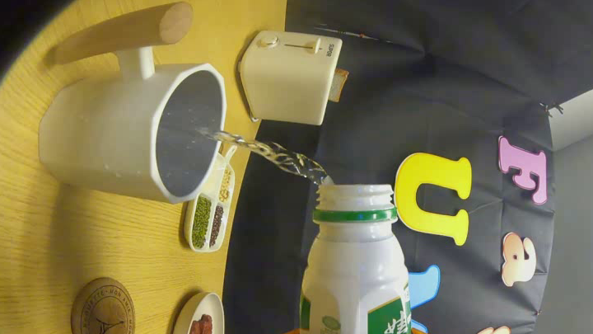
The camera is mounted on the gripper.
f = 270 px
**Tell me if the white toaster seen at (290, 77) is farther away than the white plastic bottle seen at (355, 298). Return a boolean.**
true

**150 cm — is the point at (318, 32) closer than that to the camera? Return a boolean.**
true

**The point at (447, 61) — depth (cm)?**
It's roughly 84.2 cm from the lens.

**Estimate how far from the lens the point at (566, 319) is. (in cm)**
That's 58.6 cm.

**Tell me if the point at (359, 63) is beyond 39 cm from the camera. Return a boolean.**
true

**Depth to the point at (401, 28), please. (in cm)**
Somewhere near 76.8 cm.

